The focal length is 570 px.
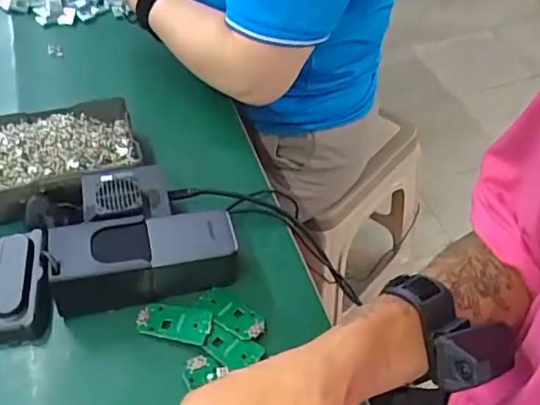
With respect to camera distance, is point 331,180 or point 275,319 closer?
point 275,319

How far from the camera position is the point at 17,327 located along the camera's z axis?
473 mm

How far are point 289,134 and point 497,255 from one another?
0.421 metres

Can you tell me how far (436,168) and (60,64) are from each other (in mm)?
1376

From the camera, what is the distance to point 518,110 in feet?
6.661

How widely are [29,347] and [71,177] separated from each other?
0.167 metres

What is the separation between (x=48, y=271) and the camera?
0.459 meters

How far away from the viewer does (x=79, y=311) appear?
0.495 metres

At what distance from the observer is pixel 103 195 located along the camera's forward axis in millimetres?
522

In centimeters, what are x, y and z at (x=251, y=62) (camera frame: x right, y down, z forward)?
(-2.0, -15.2, 62.0)

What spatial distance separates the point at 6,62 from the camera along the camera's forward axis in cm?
76.5

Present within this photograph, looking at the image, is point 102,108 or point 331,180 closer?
point 102,108

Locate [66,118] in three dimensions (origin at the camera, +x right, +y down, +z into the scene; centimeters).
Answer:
(-21.5, -8.8, 60.3)

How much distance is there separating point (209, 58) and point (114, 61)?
0.197 metres

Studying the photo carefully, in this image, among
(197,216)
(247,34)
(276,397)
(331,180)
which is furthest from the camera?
(331,180)

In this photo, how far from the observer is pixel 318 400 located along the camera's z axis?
11.94 inches

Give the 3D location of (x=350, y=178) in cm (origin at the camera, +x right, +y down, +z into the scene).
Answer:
(12.6, -3.7, 89.2)

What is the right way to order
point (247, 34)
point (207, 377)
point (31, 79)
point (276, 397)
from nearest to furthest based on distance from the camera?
point (276, 397) < point (207, 377) < point (247, 34) < point (31, 79)

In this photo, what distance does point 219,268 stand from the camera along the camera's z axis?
0.505 m

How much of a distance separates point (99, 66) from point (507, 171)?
542 mm

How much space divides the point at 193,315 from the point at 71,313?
0.106 meters

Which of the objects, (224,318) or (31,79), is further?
(31,79)

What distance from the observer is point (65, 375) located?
18.55 inches
